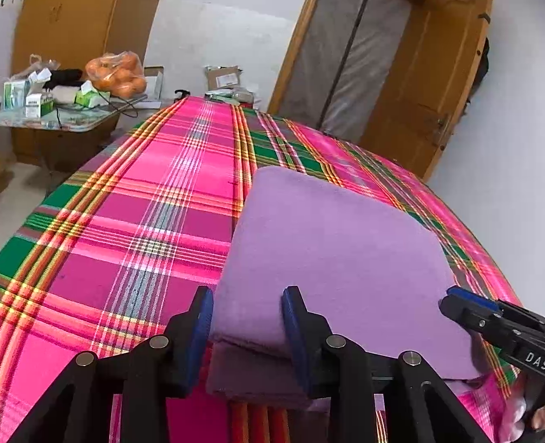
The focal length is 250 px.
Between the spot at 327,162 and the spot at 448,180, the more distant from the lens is the spot at 448,180.
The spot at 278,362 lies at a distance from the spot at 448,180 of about 153cm.
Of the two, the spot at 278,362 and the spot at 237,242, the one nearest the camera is the spot at 278,362.
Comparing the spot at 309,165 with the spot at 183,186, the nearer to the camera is the spot at 183,186.
